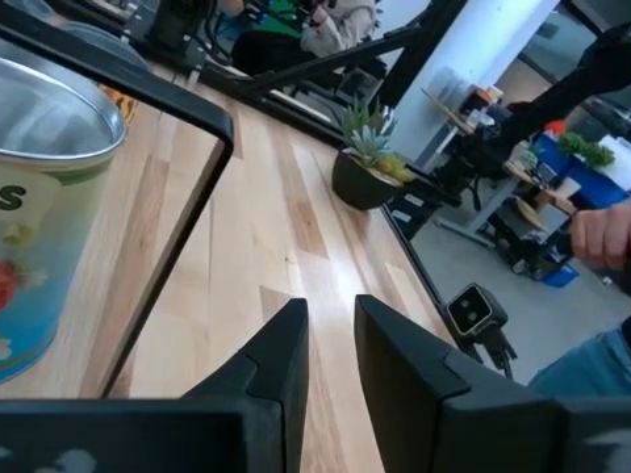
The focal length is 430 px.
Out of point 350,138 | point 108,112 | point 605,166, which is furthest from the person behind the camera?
point 605,166

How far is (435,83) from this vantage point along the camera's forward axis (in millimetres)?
3763

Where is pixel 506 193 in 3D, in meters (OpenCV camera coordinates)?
(1.557, -0.348, 3.566)

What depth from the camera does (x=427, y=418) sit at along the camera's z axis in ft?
0.205

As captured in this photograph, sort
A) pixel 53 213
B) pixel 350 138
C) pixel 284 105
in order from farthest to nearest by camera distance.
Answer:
pixel 284 105
pixel 350 138
pixel 53 213

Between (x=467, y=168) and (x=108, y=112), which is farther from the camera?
(x=467, y=168)

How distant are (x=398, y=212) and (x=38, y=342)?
0.784 metres

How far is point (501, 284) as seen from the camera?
3.120 meters

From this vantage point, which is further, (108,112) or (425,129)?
(425,129)

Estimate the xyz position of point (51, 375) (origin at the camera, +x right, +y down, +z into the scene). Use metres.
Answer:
(-0.125, 0.066, 0.193)

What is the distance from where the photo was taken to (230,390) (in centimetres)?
6.0

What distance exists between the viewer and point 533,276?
361.8cm

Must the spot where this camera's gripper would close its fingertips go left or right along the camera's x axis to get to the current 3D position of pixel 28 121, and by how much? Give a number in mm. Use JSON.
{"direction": "left", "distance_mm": 85}

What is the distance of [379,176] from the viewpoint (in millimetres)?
570

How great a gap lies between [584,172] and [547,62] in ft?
4.601

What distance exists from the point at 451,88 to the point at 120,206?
388.0 cm

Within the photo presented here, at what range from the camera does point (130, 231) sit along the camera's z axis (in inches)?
12.31

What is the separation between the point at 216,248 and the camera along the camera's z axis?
0.355 meters

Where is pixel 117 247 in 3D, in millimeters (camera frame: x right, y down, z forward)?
(-130, 7, 273)

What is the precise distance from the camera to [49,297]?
0.141 metres

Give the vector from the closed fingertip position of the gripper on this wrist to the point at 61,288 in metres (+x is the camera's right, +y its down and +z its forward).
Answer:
(-0.094, -0.002, 0.036)

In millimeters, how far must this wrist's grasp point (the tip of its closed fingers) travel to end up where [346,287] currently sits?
317

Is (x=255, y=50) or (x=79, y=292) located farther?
(x=255, y=50)

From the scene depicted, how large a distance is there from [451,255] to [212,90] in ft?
8.709

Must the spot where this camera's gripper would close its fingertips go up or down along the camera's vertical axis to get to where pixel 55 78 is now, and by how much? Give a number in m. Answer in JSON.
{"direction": "up", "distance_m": 0.073}

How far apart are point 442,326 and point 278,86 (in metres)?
0.474

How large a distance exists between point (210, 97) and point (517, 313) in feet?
9.007
